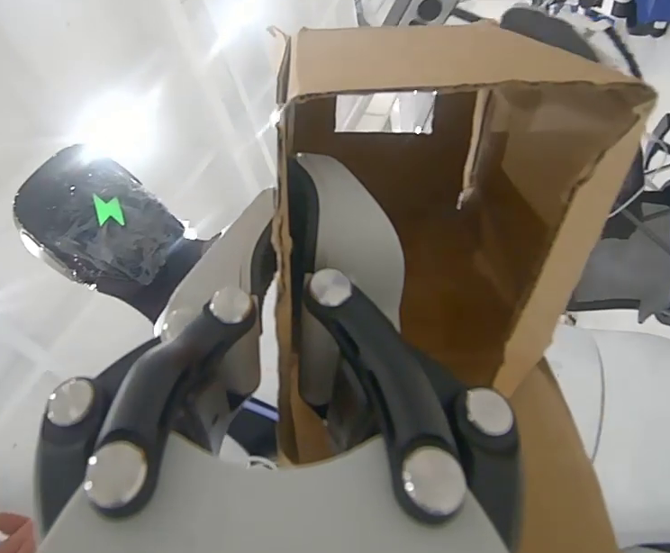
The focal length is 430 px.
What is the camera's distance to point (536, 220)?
0.14m

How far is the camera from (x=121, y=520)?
0.194ft

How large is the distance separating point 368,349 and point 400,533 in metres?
0.03

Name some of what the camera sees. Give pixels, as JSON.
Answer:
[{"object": "carton", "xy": [490, 233]}]

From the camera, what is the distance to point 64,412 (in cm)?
7.1

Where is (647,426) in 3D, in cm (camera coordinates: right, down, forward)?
(26.7, 12.4, 43.0)

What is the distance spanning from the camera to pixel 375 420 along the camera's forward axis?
3.02 inches

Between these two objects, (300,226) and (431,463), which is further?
(300,226)

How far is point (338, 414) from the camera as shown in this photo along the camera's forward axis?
0.09 meters

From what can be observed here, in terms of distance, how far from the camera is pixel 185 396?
0.253 ft

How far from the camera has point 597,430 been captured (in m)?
0.43

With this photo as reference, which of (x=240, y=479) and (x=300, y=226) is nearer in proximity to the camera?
(x=240, y=479)

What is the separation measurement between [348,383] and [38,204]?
55.4cm

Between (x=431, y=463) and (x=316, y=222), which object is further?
(x=316, y=222)

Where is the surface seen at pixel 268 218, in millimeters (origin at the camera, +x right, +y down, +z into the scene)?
(-15, -14, 107)

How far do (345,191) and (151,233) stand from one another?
0.49 metres

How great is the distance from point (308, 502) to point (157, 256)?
52.6cm

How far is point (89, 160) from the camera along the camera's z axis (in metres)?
0.53
